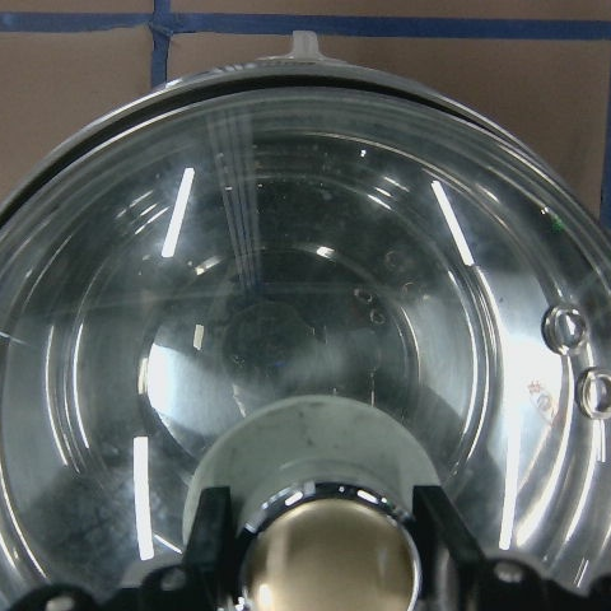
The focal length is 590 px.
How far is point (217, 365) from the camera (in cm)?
23.4
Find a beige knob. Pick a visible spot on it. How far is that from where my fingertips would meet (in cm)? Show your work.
Where the fingertips would meet: pixel (322, 522), depth ≈ 16.0 cm
Beige knob: pixel (332, 554), depth ≈ 12.9 cm
Ahead = object depth − fingertip depth = 12.9 − 16.0 = -3.1 cm
Right of the fingertips ≈ 0.0 cm
Down from the fingertips ≈ -0.5 cm
Straight-line distance = √(ahead² + right² + down²) = √((-3.1)² + 0.0² + (-0.5)²) = 3.1 cm
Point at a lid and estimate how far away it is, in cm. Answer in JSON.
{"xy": [273, 232], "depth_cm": 21.7}
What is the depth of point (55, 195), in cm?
17.3
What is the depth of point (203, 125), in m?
0.178
